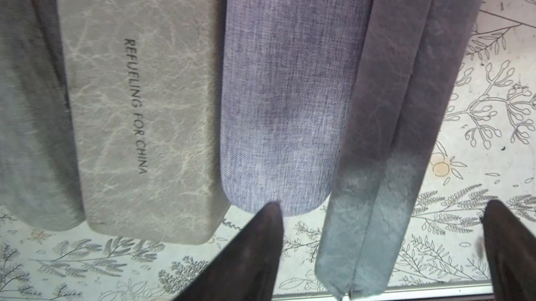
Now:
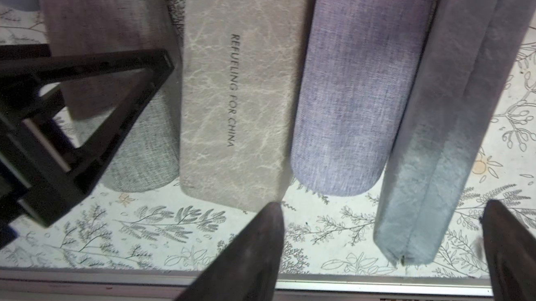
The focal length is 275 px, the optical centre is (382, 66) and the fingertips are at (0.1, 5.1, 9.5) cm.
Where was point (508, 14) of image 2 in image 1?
[451, 1]
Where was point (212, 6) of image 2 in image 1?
[93, 5]
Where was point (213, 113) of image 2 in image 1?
[115, 136]
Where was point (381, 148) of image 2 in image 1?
[327, 161]
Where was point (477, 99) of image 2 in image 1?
[421, 107]
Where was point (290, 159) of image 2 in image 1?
[220, 182]
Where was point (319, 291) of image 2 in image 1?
out of view
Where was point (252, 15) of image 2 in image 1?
[147, 14]
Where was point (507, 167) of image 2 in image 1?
[472, 167]
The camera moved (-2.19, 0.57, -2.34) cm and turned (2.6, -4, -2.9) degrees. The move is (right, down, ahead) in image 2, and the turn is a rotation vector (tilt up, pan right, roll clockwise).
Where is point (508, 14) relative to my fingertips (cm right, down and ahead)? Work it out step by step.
Same point in image 1: (451, 1)
Lens distortion: small
Without the rotation = (451, 1) rotated by (-2.6, 4, 2.9) degrees = (474, 17)
Disparity in x = 474 - 508 = -34 px
Pixels from centre = 474 - 382 = 92 px
Depth = (focal length * move right - pixels from centre * move ahead) / disparity = (275 * (-2.19) - 92 * (-2.34)) / (-34) = (-602.25 - (-215.28)) / (-34) = -386.97 / (-34) = 11.4 cm
Right of the camera ~ 5.3 cm
Down from the camera ~ -2.0 cm
Offset = (right, down, depth) - fingertips = (5.3, -2.0, 11.4) - (0.1, 5.1, 9.5) = (5.2, -7.1, 1.9) cm
Is that point where the fingertips would close? no
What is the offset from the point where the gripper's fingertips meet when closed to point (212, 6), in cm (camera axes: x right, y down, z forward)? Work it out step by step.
Same point in image 1: (93, 5)
Lens distortion: small
Without the rotation = (93, 5) rotated by (-2.6, 4, 2.9) degrees = (136, 9)
Disparity in x = 136 - 212 = -76 px
Pixels from centre = 136 - 382 = -246 px
Depth = (focal length * move right - pixels from centre * move ahead) / disparity = (275 * (-2.19) - (-246) * (-2.34)) / (-76) = (-602.25 - 575.64) / (-76) = -1177.89 / (-76) = 15.5 cm
Right of the camera ~ -9.6 cm
Down from the camera ~ -3.1 cm
Offset = (right, down, depth) - fingertips = (-9.6, -3.1, 15.5) - (0.1, 5.1, 9.5) = (-9.7, -8.2, 6.0) cm
Is that point where the fingertips would close? no
